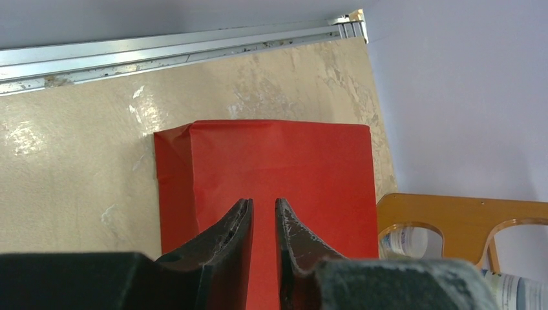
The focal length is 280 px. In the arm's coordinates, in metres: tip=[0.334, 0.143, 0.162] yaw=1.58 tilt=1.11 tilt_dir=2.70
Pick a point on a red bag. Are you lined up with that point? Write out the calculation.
Red bag: pixel (227, 161)
Where the gripper would land if lowered straight down: (204, 197)
Error right in the picture ≈ 0.016 m
Error up in the picture ≈ 0.027 m
Picture right, in the arm's axes = (cos(yaw), sin(yaw)) = (cos(1.58), sin(1.58)) = (-0.009, 1.000)
Picture up, in the arm's axes = (-sin(yaw), cos(yaw)) = (-1.000, -0.009)
Move = error right * picture right + error up * picture up = 0.016 * (-0.009, 1.000) + 0.027 * (-1.000, -0.009) = (-0.027, 0.016) m
Goal = tip + move = (0.334, 0.143) + (-0.027, 0.016) = (0.307, 0.159) m
Distance to move = sqrt((-0.027)^2 + 0.016^2) = 0.031 m
Lined up (within 0.02 m)? 0.031 >= 0.02, so no
